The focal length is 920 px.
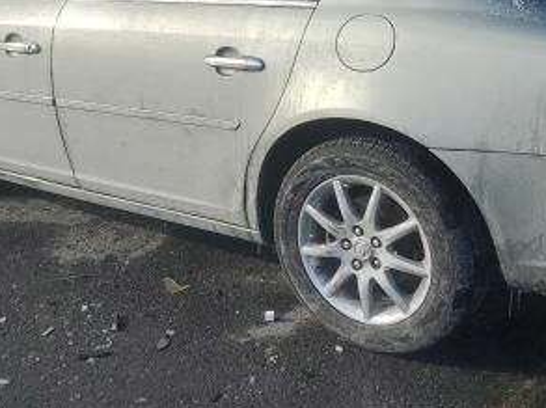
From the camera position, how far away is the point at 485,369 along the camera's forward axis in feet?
9.54

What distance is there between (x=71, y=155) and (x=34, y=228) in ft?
2.20

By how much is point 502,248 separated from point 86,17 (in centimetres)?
179

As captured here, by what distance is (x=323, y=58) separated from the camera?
285 centimetres

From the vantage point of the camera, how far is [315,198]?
2.99 m

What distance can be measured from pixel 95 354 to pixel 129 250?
0.83 meters

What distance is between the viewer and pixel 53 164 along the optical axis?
3.80 m

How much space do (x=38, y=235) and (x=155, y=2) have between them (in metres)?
1.34

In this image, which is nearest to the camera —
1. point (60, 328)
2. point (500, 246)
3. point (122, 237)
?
point (500, 246)

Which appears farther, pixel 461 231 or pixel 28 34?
pixel 28 34

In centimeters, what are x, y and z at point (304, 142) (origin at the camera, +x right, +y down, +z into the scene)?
(11, -20, 304)

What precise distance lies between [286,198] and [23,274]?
4.24ft

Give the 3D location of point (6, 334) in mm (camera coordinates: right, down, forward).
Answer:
(-921, 446, 3308)

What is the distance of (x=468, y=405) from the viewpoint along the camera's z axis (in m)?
2.73

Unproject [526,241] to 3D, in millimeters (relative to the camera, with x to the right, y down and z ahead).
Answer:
(730, 107, 2637)

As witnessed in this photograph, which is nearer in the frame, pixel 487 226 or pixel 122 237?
pixel 487 226

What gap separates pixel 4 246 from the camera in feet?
13.3

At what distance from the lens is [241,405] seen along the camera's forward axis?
2.82 meters

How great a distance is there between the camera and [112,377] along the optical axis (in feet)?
9.86

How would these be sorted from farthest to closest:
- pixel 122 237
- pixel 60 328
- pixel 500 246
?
pixel 122 237
pixel 60 328
pixel 500 246

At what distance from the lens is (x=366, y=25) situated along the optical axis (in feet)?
9.15

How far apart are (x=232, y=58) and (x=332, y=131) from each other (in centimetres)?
43

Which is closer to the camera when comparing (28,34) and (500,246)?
(500,246)
